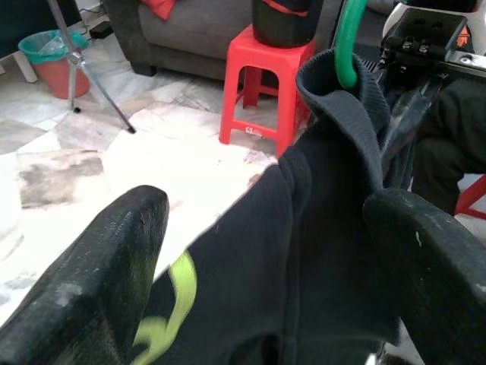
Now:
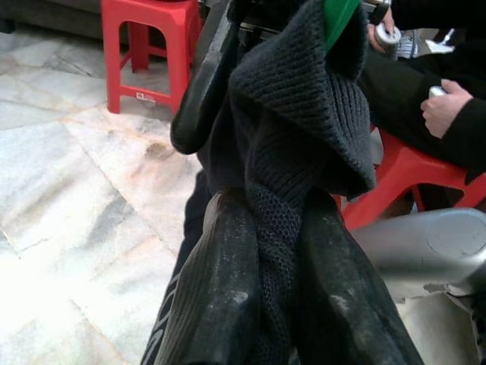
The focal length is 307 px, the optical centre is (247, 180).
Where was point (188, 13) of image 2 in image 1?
[302, 58]
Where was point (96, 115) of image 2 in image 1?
[208, 144]
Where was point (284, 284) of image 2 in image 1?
moved
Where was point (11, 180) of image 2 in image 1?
hidden
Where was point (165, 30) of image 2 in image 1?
[279, 72]
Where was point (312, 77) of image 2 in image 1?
on the gripper
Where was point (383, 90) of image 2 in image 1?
out of view
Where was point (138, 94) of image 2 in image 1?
[247, 128]
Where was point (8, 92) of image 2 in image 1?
[145, 122]
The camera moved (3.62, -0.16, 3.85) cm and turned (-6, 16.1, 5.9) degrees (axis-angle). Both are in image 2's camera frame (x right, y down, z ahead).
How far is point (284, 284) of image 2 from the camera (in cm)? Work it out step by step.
Match in image 1: it moved, so can't triangulate
Depth by eye ≈ 6.2 cm
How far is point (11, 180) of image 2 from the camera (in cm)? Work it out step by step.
Match in image 1: hidden, so can't triangulate
Depth by eye ≈ 96.0 cm
